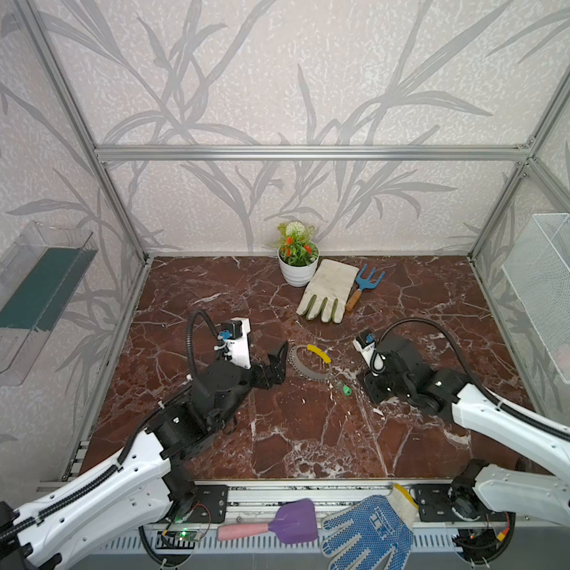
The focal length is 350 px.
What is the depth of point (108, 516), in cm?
55.2
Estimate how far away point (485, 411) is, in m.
0.526
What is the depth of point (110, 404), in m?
0.910
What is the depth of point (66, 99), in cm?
84.0
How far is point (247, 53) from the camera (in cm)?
80.9
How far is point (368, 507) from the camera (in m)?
0.742
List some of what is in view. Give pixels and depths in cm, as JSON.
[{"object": "blue dotted work glove", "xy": [375, 532], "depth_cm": 71.4}, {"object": "purple scoop pink handle", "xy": [295, 522], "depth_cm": 72.3}, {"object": "aluminium frame rail", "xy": [499, 154], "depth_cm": 97.9}, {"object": "white pot with plant", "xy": [299, 254], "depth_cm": 103.4}]
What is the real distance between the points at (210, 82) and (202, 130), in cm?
12.7
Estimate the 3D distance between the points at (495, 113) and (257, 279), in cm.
82.4
